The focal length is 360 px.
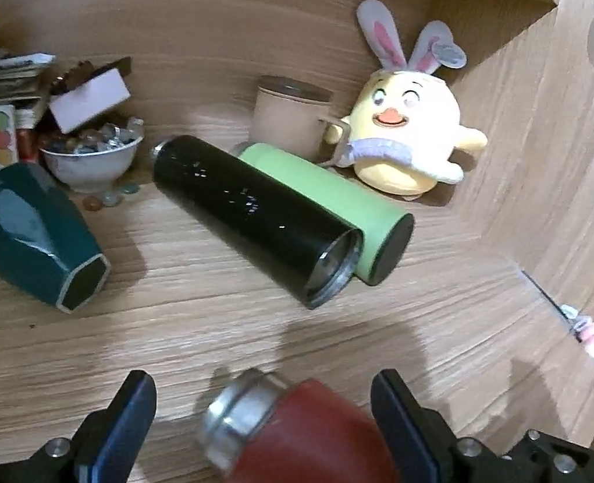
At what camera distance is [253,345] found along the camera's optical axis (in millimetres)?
207

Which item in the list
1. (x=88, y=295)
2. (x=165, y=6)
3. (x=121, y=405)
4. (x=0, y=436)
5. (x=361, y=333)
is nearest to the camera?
(x=121, y=405)

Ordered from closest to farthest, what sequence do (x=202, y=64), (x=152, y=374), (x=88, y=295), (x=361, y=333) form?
(x=152, y=374) < (x=88, y=295) < (x=361, y=333) < (x=202, y=64)

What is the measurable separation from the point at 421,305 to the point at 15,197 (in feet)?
1.005

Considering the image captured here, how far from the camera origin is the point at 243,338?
0.209 m

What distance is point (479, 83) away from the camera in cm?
43.0

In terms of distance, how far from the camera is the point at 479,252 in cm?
41.2

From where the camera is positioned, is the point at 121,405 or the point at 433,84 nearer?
the point at 121,405

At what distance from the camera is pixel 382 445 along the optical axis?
103 millimetres

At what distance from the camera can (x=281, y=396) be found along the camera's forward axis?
0.114 meters

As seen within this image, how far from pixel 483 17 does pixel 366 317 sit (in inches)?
18.32

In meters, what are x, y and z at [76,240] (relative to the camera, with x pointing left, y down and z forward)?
(0.123, -0.003, 0.174)

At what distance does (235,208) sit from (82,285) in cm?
11.6

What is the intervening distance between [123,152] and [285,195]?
0.165 meters

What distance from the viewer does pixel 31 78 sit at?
0.202m

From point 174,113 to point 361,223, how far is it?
27.2 centimetres

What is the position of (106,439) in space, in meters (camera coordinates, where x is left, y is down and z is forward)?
(0.046, 0.047, 0.068)

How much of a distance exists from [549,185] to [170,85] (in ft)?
1.548

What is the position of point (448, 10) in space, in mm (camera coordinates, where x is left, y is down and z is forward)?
(-241, -364, 438)

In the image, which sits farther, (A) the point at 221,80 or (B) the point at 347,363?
(A) the point at 221,80

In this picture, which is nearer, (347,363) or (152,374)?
(152,374)

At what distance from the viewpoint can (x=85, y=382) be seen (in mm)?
152

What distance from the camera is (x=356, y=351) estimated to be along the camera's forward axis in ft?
0.733
